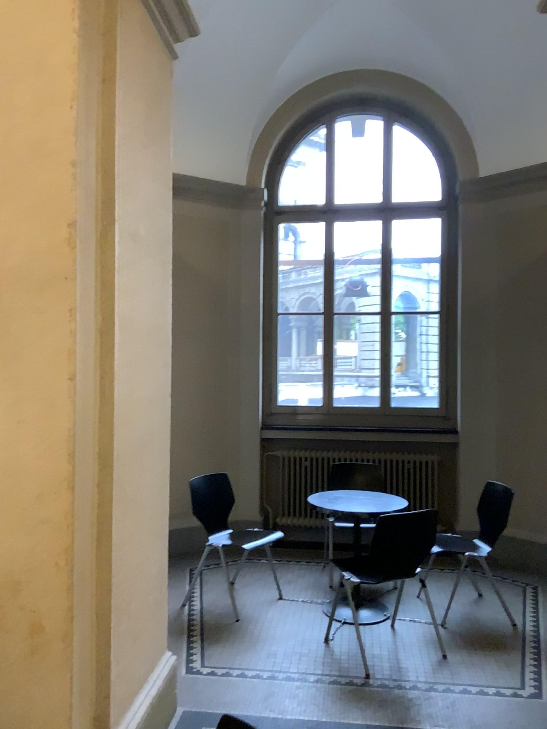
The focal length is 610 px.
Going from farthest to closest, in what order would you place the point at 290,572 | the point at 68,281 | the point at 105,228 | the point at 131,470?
the point at 290,572 > the point at 131,470 > the point at 105,228 > the point at 68,281

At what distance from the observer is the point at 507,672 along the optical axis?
3.16 metres

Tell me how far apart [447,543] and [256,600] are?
132cm

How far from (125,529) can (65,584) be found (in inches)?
14.6

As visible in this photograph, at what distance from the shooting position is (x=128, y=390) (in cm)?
228

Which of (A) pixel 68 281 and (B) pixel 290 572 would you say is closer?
(A) pixel 68 281

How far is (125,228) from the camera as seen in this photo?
2.24 metres

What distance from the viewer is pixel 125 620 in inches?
89.7

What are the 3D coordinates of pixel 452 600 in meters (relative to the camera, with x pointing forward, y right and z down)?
(4.04, 1.19, 1.59)

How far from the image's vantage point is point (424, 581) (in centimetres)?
439

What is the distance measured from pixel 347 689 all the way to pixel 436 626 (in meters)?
0.94

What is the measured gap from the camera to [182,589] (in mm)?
4066

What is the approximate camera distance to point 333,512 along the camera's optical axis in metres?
3.81

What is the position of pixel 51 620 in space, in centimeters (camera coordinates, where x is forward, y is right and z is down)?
(191, -70, 81)

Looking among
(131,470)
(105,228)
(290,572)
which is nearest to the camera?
(105,228)

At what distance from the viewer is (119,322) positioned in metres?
2.19

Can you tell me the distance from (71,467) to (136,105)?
54.9 inches

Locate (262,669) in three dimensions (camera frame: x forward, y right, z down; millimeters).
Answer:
(3156, -65, 1597)

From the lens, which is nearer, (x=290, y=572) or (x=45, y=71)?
(x=45, y=71)

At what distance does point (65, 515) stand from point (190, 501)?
249 centimetres

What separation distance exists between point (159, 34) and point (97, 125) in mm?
767

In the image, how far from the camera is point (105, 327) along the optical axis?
6.93ft
